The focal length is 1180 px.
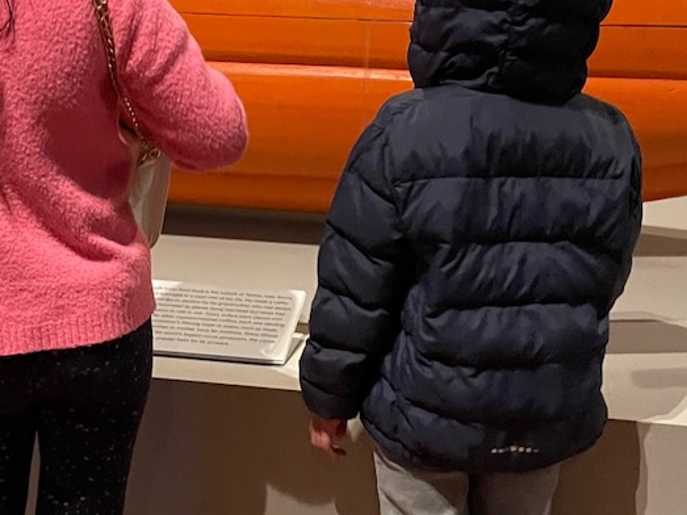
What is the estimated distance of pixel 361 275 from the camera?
1309 millimetres

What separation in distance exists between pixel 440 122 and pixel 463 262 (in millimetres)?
152

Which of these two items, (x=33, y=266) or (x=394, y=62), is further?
(x=394, y=62)

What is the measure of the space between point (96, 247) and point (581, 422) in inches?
23.5

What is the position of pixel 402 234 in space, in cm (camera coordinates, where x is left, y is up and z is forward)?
(-6, 3, 129)

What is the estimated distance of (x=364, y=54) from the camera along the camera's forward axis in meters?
2.10

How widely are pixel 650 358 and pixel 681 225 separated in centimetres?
80

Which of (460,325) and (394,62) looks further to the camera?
(394,62)

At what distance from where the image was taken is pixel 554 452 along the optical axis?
140 cm

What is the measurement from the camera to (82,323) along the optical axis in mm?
1221

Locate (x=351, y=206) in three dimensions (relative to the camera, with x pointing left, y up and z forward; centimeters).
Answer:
(-1, 6, 131)

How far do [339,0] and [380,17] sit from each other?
0.08 meters

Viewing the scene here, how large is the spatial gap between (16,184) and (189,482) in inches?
26.0

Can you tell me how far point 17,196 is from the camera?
3.89 ft

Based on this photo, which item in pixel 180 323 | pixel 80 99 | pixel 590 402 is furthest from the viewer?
pixel 180 323

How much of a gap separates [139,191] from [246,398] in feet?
1.31

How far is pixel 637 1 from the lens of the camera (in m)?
2.09

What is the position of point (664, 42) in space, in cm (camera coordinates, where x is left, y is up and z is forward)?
(-55, 37, 209)

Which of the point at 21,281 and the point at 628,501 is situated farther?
the point at 628,501

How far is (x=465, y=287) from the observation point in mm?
1297

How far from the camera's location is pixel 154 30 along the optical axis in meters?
1.16

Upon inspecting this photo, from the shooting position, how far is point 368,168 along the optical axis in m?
1.30

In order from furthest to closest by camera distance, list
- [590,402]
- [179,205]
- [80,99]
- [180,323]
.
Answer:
1. [179,205]
2. [180,323]
3. [590,402]
4. [80,99]
